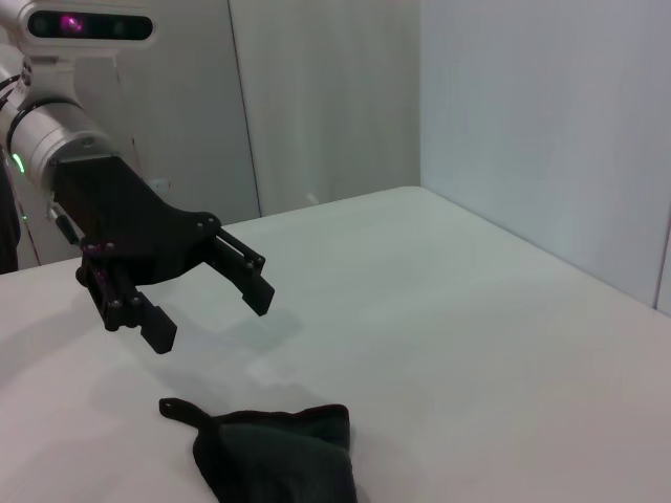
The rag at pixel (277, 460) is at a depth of 37.7cm.
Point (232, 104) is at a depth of 185.0cm.
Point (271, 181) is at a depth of 187.6cm.
